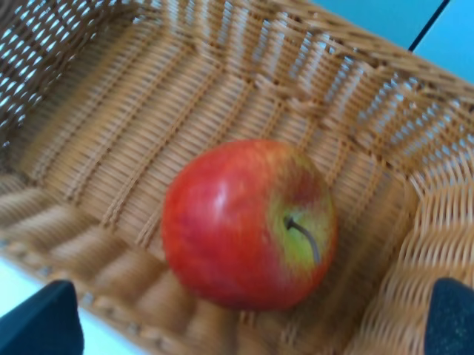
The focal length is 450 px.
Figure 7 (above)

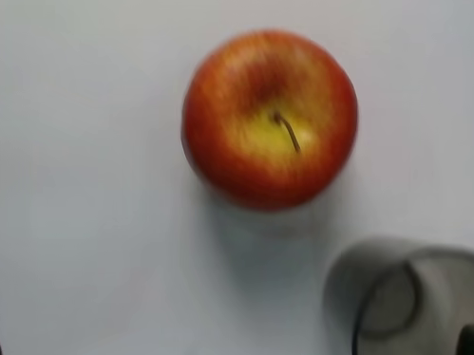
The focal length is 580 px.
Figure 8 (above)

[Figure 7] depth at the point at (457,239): 24.8 cm
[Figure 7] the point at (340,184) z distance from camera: 29.9 cm
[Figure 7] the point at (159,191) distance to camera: 29.2 cm
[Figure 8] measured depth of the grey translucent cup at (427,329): 29.4 cm
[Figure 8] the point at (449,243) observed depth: 31.0 cm
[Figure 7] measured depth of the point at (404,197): 29.9 cm
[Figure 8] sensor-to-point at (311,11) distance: 29.6 cm
